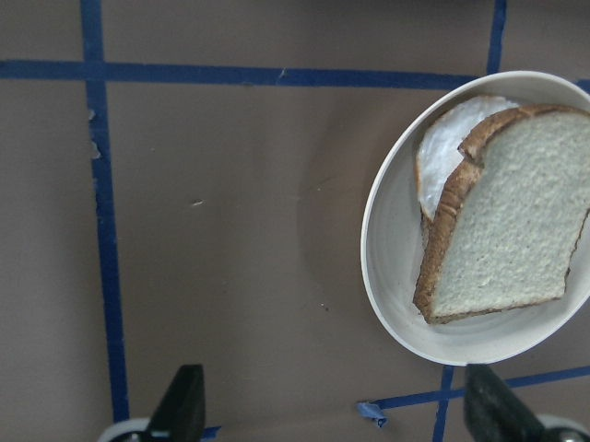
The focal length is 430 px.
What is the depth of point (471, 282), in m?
0.272
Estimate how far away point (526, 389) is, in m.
0.362
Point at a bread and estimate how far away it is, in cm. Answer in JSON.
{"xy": [511, 215], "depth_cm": 25.8}
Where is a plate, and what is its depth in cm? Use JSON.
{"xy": [494, 336], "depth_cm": 31.7}
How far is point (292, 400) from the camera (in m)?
0.305
